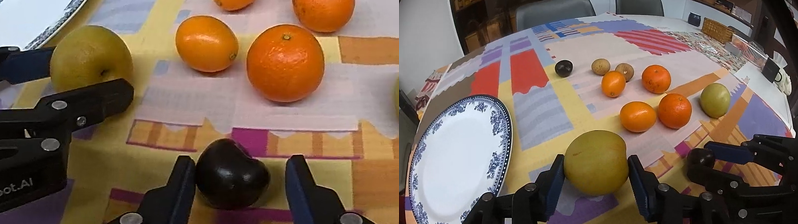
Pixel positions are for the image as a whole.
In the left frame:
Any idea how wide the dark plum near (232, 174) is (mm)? 30
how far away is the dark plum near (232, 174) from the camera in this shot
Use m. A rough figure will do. 0.11
